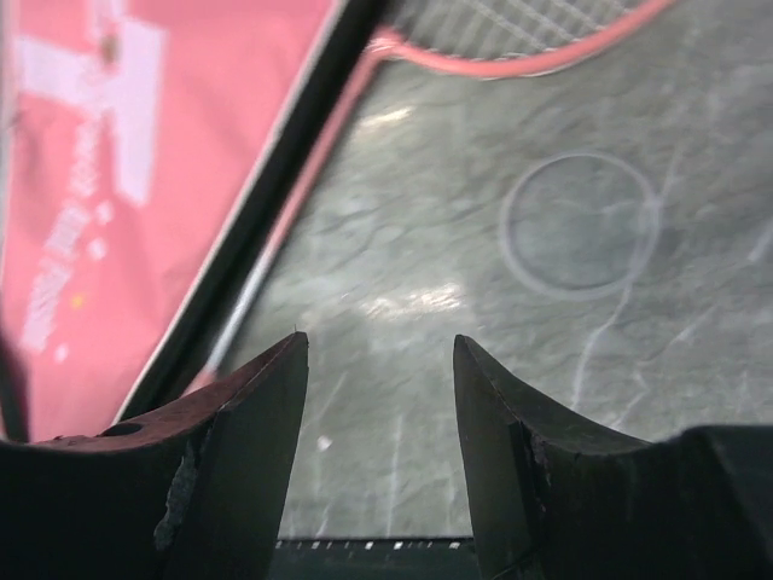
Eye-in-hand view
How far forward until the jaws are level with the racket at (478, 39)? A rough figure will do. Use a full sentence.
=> For the fingertips to be even with the racket at (478, 39), the arm must advance 0.13 meters.
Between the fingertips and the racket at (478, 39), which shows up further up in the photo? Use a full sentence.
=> In the photo, the racket at (478, 39) appears further up.
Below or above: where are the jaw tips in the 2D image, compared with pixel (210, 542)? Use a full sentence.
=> In the 2D image, the jaw tips are above pixel (210, 542).
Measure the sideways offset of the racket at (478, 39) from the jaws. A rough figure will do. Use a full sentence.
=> The sideways correction needed to align the end effector with the racket at (478, 39) is 0.04 meters to the right.
